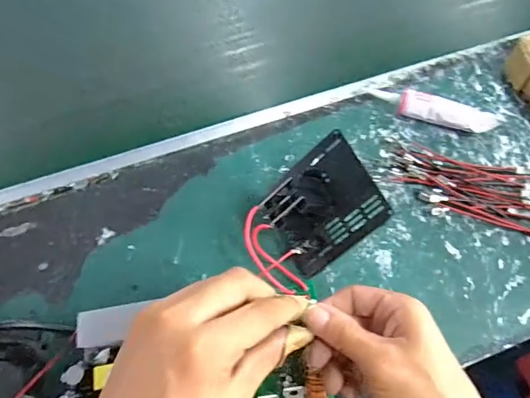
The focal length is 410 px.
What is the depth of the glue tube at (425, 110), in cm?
41.0
